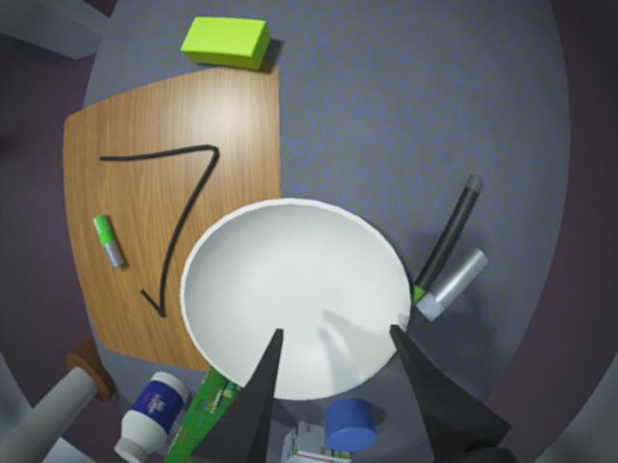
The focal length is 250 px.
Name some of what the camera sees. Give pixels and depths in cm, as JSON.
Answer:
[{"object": "box", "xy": [310, 447], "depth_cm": 20.0}, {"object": "marker", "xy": [447, 237], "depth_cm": 17.6}, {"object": "cylinder", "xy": [350, 425], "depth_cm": 18.7}, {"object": "can", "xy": [202, 415], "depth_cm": 14.1}, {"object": "bowl", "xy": [295, 290], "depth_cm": 19.4}, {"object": "battery", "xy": [453, 284], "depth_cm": 17.6}]

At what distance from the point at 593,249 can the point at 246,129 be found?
2.190m

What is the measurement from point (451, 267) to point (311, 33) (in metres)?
0.225

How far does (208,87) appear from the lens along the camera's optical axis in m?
0.166

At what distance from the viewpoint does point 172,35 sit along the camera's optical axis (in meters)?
0.154

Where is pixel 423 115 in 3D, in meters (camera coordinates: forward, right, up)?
(0.168, 0.088, 0.090)

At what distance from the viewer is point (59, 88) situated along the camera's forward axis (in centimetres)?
80.2

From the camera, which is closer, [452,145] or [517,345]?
[452,145]

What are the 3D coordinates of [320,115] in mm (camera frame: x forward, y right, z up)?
(171, 8, 84)

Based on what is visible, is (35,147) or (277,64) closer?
(277,64)

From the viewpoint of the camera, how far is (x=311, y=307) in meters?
0.196

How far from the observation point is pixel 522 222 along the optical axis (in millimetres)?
184

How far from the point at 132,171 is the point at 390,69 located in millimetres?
228

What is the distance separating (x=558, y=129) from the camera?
0.162m

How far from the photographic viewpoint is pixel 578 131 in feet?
2.664

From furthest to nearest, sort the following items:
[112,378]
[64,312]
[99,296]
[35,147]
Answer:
1. [64,312]
2. [35,147]
3. [112,378]
4. [99,296]

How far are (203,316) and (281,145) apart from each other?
142 mm

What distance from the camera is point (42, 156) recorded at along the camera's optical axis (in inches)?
34.90
